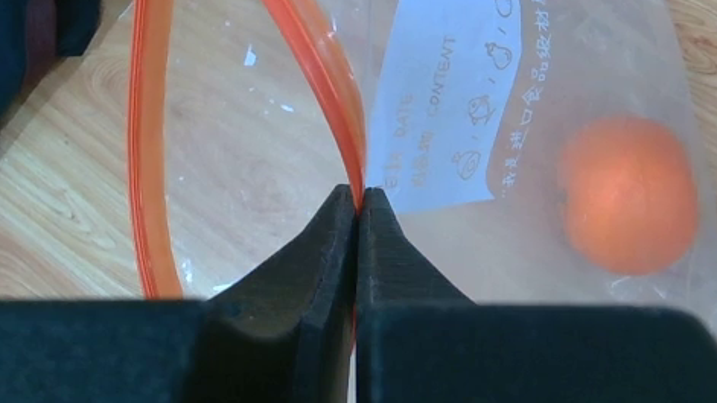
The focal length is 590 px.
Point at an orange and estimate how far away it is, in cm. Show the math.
Pixel: (624, 166)
Edges: (620, 115), (638, 274)
Apparent span = sqrt((638 - 620)^2 + (274 - 115)^2) = 160 px
Actual span: about 8.4 cm
Depth = focal length * actual span / apparent span = 590 * 8.4 / 160 = 31.0 cm
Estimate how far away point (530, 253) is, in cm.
32.2
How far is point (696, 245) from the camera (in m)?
0.32
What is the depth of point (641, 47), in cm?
33.8
